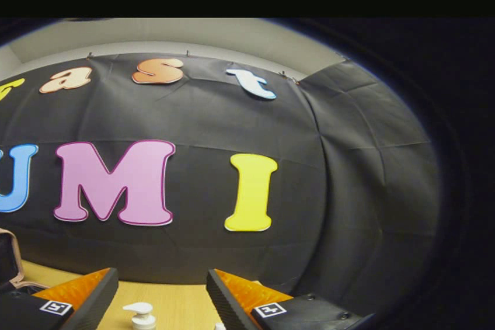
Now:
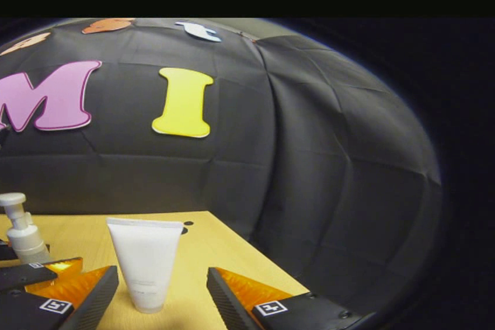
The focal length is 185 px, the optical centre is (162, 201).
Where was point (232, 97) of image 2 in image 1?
[292, 181]
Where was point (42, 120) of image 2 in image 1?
[125, 214]
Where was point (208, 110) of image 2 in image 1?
[271, 202]
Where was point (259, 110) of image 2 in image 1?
[311, 191]
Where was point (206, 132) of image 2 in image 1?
[268, 225]
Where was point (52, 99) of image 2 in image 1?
[132, 190]
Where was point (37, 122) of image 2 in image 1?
[121, 215]
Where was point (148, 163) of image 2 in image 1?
[217, 253]
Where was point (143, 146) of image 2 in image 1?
[215, 241]
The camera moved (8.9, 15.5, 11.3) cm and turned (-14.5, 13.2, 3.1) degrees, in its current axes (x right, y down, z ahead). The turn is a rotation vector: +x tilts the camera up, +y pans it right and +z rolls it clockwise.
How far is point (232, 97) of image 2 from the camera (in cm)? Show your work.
Same point in image 1: (292, 181)
Lens distortion: too large to triangulate
Depth ≈ 49.6 cm
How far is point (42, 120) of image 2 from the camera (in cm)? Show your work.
Same point in image 1: (125, 214)
Lens distortion: too large to triangulate
Depth ≈ 36.6 cm
